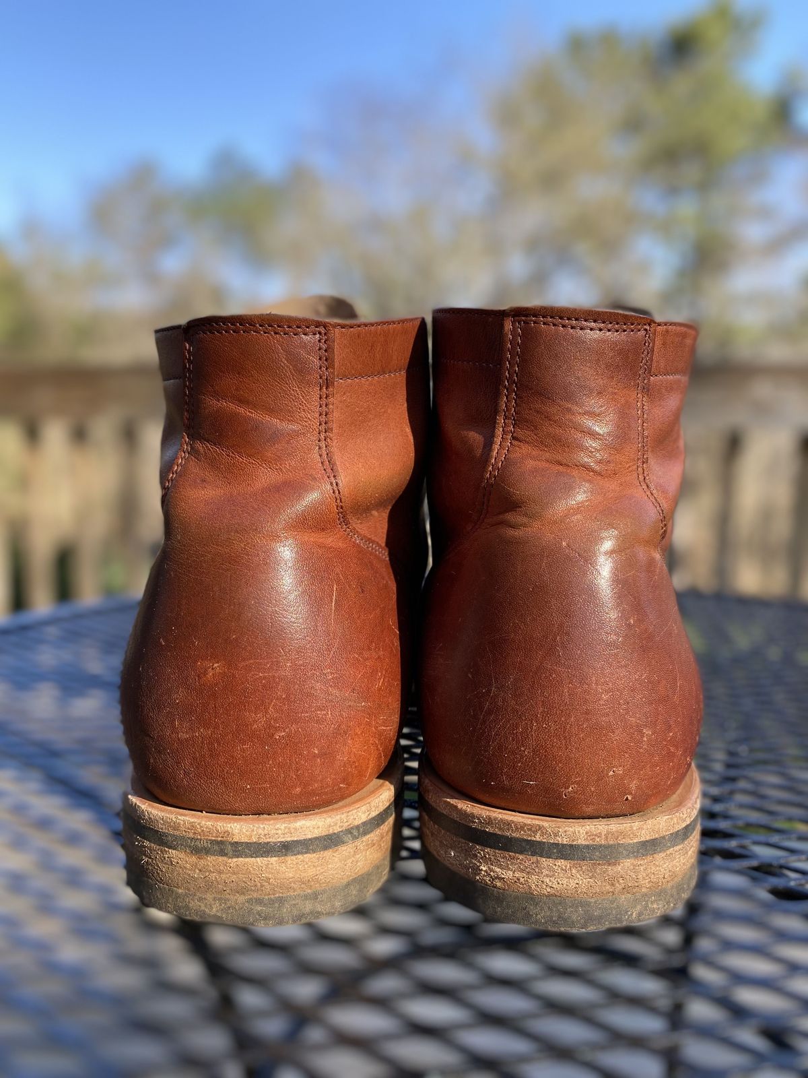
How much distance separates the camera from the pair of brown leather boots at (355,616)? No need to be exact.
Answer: 29 centimeters.
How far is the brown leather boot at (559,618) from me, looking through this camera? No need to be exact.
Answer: 28 centimeters.
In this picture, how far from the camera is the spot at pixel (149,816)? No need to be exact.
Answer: 28 centimeters.
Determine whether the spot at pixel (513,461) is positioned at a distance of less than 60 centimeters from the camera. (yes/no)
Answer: Yes.
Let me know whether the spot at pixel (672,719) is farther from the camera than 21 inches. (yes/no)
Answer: No.
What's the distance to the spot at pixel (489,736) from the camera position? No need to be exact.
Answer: 28 centimeters.
